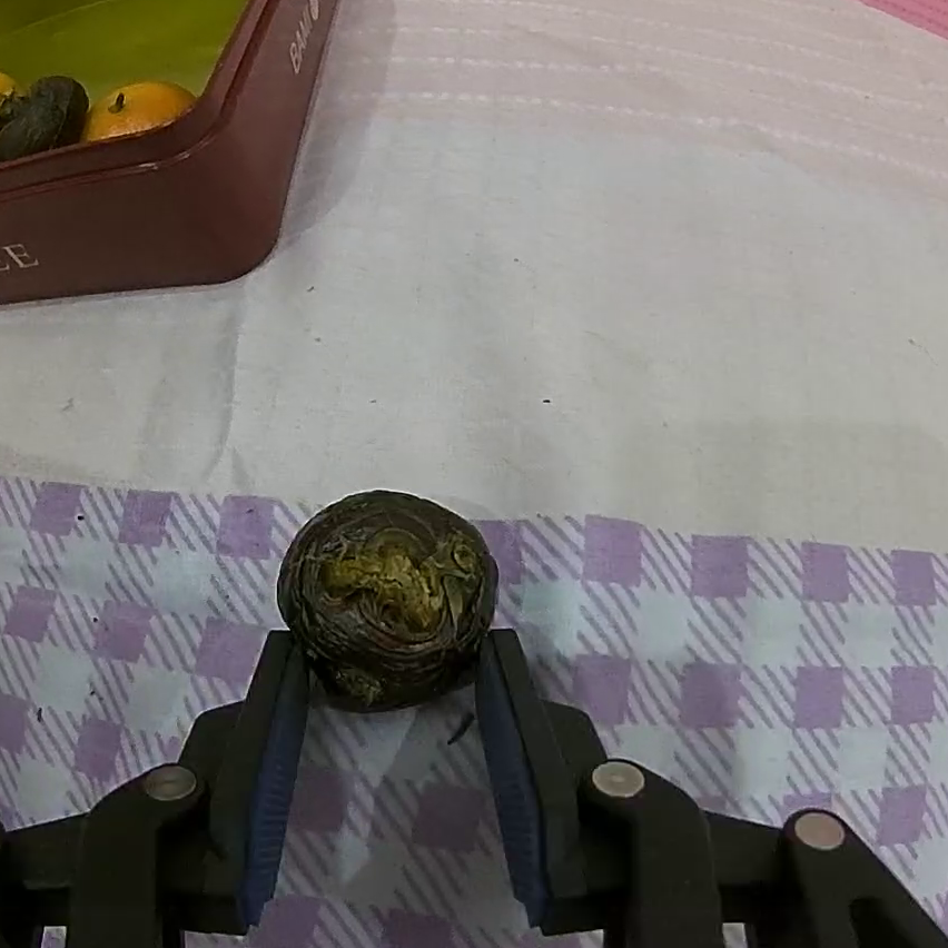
To grasp the dark wrinkled fruit at 389,603, what opening width is needed?
About 3.6 centimeters
What is the distance between the camera and the dark wrinkled fruit at 389,603?
About 11.0 centimeters
